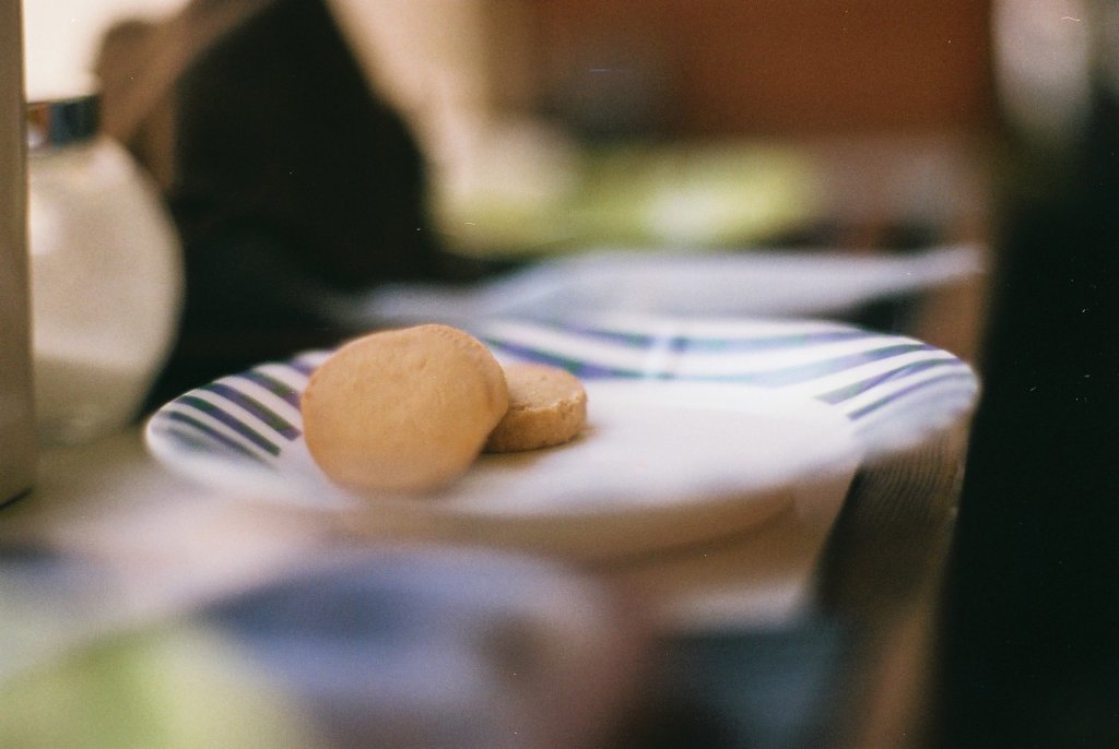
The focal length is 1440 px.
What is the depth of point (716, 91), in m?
0.52
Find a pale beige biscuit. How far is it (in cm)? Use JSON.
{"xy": [402, 408], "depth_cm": 37.8}
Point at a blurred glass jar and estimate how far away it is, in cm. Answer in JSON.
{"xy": [94, 273], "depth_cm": 45.6}
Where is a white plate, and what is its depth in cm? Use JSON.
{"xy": [634, 447], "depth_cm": 40.9}
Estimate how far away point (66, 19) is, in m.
0.46
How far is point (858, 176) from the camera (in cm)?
52.7
